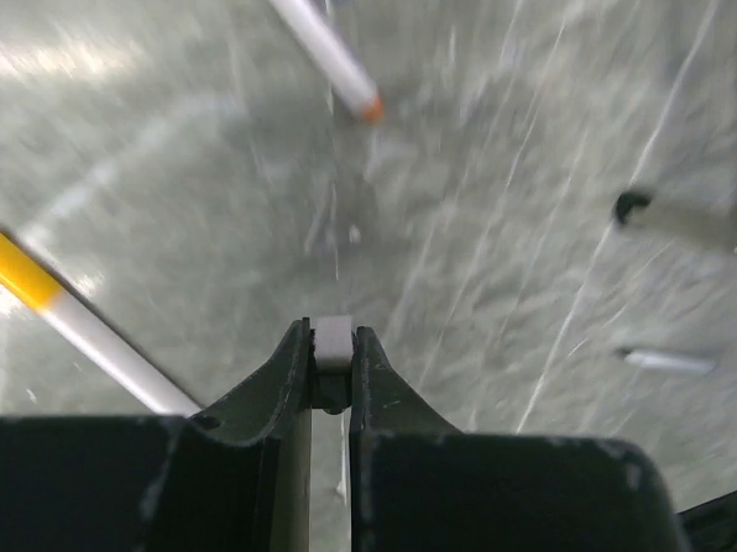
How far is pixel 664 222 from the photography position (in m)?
0.234

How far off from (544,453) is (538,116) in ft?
0.722

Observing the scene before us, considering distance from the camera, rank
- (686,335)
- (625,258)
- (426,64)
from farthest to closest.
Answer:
(686,335) > (625,258) > (426,64)

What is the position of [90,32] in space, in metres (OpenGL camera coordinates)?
(-0.091, 0.080, -0.155)

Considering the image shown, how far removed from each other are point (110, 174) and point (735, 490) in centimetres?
50.9

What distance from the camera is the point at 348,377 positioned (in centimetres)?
12.1

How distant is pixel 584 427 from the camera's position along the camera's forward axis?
30.8cm

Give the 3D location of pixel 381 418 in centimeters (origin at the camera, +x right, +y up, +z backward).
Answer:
(0.2, -2.3, -7.9)

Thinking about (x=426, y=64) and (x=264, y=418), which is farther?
(x=426, y=64)

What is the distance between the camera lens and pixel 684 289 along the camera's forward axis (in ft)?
0.985

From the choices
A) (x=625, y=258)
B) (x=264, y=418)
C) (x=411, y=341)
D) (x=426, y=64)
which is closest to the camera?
(x=264, y=418)

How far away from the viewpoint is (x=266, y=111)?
182mm

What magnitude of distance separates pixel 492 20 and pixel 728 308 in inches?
10.12

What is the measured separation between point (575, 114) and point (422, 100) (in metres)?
0.082

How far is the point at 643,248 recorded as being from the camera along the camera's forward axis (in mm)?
277

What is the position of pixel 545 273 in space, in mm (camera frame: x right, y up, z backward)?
(93, 1, -256)

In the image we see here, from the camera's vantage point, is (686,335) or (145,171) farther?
(686,335)

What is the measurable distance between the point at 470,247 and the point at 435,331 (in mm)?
45

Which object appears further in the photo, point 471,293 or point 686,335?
point 686,335

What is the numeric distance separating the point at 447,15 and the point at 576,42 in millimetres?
68

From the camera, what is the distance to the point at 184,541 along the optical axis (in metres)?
0.043

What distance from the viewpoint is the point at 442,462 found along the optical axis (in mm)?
34

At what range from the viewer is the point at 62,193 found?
0.545 feet
